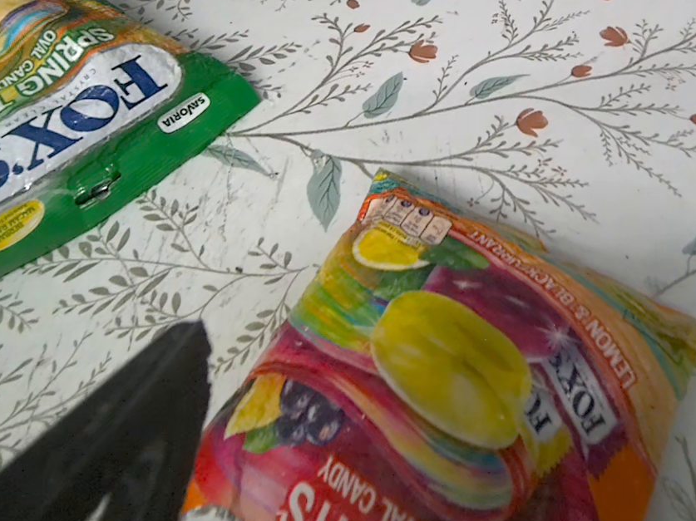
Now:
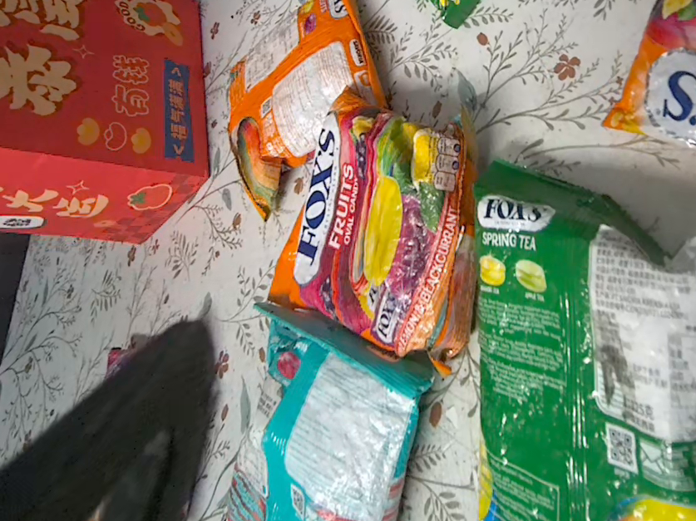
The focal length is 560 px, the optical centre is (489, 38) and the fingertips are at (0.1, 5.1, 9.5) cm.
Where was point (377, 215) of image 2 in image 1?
out of view
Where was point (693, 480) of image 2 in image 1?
out of view
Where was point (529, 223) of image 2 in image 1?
out of view
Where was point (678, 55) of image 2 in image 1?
[214, 520]
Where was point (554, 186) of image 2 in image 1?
out of view
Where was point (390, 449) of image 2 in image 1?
out of view
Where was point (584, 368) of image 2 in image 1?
out of view
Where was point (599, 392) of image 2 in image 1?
out of view
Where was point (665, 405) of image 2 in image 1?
out of view
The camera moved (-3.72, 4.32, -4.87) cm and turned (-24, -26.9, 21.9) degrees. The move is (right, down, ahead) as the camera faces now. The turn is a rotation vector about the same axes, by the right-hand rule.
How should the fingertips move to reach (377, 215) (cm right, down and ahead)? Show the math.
In image 1: out of view, so can't triangulate
Estimated depth ≈ 29.5 cm
Right of the camera ≈ -5.9 cm
Down from the camera ≈ 8.7 cm
Offset = (right, down, depth) - fingertips = (-5.9, 8.7, 29.5) - (0.1, 5.1, 9.5) = (-6.0, 3.6, 20.0) cm
Between the fingers? no
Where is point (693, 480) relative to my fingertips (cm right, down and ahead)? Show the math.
In image 1: out of view, so can't triangulate
Estimated depth ≈ 18.2 cm
Right of the camera ≈ 6.7 cm
Down from the camera ≈ 13.5 cm
Offset = (right, down, depth) - fingertips = (6.7, 13.5, 18.2) - (0.1, 5.1, 9.5) = (6.6, 8.4, 8.7) cm
Between the fingers? no
